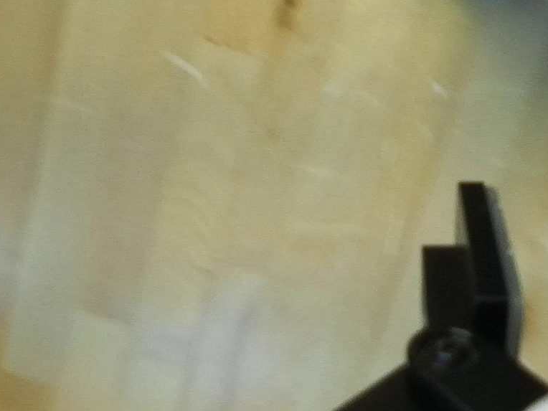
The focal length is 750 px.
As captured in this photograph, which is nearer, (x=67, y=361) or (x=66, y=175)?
(x=66, y=175)

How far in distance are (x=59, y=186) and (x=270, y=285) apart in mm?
106

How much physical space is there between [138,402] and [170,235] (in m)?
0.090

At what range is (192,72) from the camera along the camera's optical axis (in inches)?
13.36

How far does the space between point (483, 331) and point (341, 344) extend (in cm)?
24.7

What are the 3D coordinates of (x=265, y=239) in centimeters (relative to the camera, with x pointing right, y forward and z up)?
(-0.3, 35.4, -1.6)

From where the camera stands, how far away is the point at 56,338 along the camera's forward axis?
0.387m

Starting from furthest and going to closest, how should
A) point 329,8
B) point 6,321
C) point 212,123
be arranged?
point 6,321, point 212,123, point 329,8

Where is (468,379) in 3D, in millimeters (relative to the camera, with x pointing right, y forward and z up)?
(28, 106, -25)

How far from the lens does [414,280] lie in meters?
0.345

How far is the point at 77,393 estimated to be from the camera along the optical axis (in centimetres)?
39.4

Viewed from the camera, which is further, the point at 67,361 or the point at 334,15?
the point at 67,361

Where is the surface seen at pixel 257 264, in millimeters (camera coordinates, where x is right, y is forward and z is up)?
(-7, 358, -27)

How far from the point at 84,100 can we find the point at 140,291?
92mm

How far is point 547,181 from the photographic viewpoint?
0.321 m

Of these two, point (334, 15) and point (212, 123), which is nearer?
point (334, 15)

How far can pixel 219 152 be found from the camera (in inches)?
13.65

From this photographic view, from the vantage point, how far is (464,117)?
321mm

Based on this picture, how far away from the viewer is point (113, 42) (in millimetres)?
342

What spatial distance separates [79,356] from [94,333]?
15mm

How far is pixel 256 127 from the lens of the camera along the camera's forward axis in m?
0.340

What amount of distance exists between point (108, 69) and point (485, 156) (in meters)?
0.170

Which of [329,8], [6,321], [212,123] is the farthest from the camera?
[6,321]
